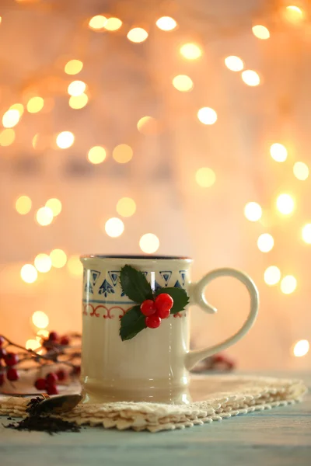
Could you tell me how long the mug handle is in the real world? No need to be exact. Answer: 8 cm.
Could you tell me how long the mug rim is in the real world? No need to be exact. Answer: 8 cm.
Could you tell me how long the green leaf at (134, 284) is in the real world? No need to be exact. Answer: 3 cm.
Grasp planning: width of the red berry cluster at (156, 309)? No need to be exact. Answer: 3 cm.
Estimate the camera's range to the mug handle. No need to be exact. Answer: 71 cm.
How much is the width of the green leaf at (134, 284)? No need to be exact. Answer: 2 cm.
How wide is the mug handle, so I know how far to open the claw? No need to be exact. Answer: 5 cm.
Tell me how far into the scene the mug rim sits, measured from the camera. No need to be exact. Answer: 70 cm.
